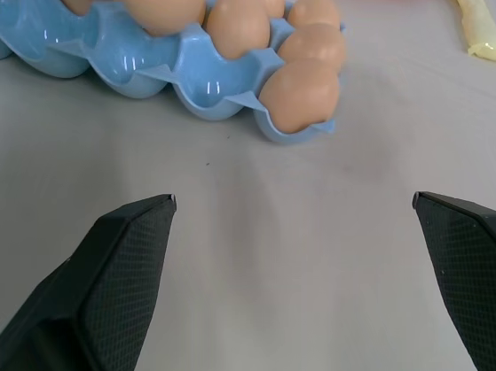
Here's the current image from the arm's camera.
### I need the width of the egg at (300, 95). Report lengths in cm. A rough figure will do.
4 cm.

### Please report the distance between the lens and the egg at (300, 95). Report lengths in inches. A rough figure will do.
6 in.

